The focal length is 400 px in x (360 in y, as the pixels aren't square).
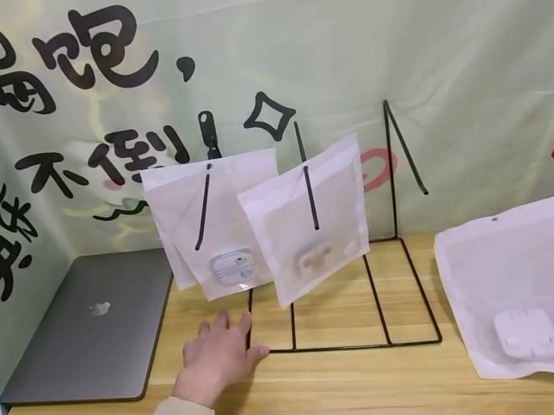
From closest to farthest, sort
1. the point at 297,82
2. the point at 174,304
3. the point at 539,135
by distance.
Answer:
the point at 297,82 → the point at 539,135 → the point at 174,304

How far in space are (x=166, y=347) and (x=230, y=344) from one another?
0.16 meters

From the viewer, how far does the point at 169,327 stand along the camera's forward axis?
62.1 cm

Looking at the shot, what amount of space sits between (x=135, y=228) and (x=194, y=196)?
11.23 inches

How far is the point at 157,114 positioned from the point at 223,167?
142mm

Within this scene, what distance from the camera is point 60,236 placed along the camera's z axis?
0.71m

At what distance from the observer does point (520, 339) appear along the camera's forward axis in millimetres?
497

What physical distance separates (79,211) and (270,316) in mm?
375

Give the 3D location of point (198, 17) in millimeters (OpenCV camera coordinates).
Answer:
(-89, -238, 445)

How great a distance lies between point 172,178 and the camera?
1.561 ft

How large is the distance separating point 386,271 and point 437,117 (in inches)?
10.50

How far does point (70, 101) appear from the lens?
0.52 metres

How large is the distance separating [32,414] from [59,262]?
27.5 cm

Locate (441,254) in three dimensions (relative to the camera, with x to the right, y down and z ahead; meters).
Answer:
(0.225, 0.072, 0.579)

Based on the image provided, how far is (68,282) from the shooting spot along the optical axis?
0.71 meters

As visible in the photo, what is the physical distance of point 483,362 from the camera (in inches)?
20.08

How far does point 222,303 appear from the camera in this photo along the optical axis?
638 mm

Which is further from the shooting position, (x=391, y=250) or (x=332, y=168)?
(x=391, y=250)

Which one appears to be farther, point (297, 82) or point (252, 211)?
point (297, 82)

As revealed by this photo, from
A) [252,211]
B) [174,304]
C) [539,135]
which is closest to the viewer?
[252,211]

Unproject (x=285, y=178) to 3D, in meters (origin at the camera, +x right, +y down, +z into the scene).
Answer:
(0.009, -0.035, 0.441)

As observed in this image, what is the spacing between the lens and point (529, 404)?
1.545 feet

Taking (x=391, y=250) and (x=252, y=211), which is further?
(x=391, y=250)
